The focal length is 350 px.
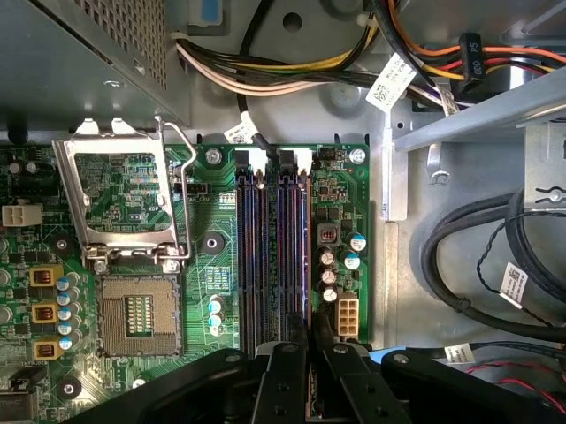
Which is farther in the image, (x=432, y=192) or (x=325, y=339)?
(x=432, y=192)

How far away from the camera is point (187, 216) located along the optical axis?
0.542 ft

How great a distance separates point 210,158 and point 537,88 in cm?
13.3

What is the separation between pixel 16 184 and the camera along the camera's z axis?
17.1cm

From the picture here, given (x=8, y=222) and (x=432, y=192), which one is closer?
(x=8, y=222)

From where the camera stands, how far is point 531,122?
0.436 feet

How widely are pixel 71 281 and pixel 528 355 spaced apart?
25.0cm

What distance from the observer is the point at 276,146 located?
17.7 centimetres

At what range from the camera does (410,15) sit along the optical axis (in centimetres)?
13.9

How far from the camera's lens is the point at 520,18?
5.67 inches

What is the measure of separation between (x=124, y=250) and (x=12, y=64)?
9.8cm

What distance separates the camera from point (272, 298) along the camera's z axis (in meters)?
0.171

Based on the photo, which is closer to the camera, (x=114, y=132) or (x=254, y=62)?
(x=114, y=132)

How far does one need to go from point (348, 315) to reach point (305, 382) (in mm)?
79

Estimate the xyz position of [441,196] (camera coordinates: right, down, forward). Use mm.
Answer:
(89, -11, 195)

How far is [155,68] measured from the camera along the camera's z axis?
12.7 centimetres

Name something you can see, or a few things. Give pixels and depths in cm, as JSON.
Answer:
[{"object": "processor socket", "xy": [137, 314], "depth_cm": 17.8}, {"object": "ram", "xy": [306, 255], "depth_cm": 16.7}]

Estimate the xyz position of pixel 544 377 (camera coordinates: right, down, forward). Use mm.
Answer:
(149, 93, 197)
